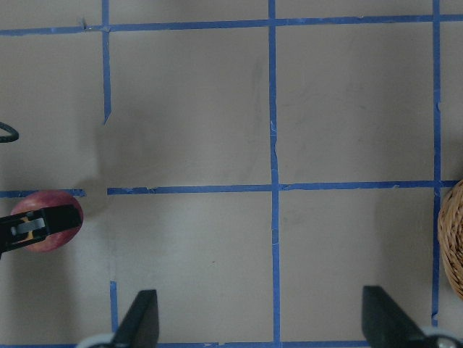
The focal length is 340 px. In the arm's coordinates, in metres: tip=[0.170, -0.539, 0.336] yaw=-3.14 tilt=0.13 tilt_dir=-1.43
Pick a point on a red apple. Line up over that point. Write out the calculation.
Red apple: pixel (45, 199)
Going straight down, the gripper lands at: (246, 216)
Error right in the picture: about -0.262 m
Error up in the picture: about 0.034 m
Picture right, in the arm's axes = (cos(yaw), sin(yaw)) = (cos(-3.14), sin(-3.14)) = (-1.000, -0.002)
Picture up, in the arm's axes = (-sin(yaw), cos(yaw)) = (0.002, -1.000)
Move = error right * picture right + error up * picture up = -0.262 * (-1.000, -0.002) + 0.034 * (0.002, -1.000) = (0.262, -0.033) m
Goal = tip + move = (0.170, -0.539) + (0.262, -0.033) = (0.432, -0.572) m
Distance to move = sqrt(0.262^2 + (-0.033)^2) = 0.264 m
Lined up to begin with (within 0.02 m)? 0.264 >= 0.02, so no
